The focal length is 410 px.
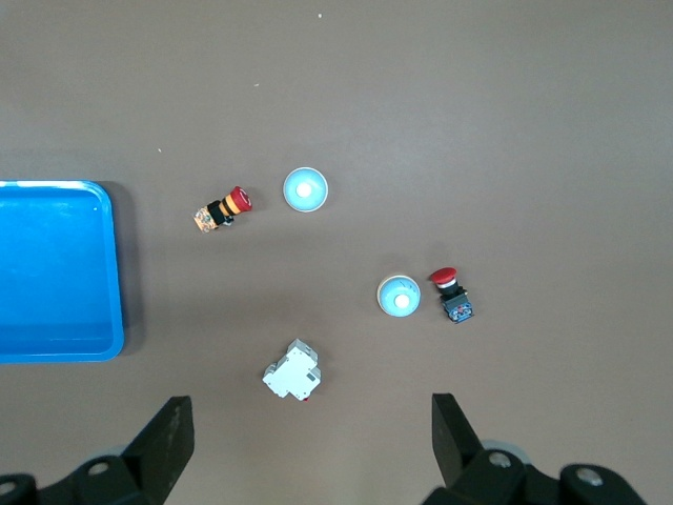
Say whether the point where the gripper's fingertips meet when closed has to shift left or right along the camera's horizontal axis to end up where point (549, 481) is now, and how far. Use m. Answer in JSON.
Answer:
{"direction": "right", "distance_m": 0.065}

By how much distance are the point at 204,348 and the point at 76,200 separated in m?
0.286

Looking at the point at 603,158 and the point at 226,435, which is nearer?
the point at 603,158

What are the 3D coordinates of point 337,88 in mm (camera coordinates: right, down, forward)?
(-3, -233, 573)

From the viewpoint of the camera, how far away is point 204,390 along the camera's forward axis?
2.093 ft

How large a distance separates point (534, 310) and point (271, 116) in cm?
49.3

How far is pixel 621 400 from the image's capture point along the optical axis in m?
0.656

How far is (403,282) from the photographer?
0.592 metres

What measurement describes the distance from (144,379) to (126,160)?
0.335 metres

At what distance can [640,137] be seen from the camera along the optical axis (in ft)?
1.943

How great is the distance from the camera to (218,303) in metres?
0.617

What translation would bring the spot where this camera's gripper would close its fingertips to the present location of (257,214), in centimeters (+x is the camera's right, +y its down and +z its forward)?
(-10.9, -11.9, 43.4)

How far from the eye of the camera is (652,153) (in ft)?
1.956

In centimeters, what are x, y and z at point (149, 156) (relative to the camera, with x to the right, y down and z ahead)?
(-27.1, -14.1, 58.1)

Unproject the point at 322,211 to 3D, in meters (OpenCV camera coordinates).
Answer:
(-0.025, -0.062, 0.600)

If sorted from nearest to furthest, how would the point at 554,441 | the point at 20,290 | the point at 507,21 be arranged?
the point at 507,21
the point at 20,290
the point at 554,441

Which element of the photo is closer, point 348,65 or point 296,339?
point 348,65

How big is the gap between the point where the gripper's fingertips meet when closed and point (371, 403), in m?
0.520

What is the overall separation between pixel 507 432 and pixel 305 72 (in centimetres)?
64.3

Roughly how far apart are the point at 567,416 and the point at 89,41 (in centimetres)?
91.4

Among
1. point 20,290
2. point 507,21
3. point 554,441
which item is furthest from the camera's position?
point 554,441

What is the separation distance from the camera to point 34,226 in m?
0.590

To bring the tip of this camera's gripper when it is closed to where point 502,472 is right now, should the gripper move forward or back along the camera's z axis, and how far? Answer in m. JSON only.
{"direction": "back", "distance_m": 0.065}

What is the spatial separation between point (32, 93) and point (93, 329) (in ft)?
1.144

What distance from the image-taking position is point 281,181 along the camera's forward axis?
591 millimetres

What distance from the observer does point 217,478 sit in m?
0.662

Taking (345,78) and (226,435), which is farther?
(226,435)
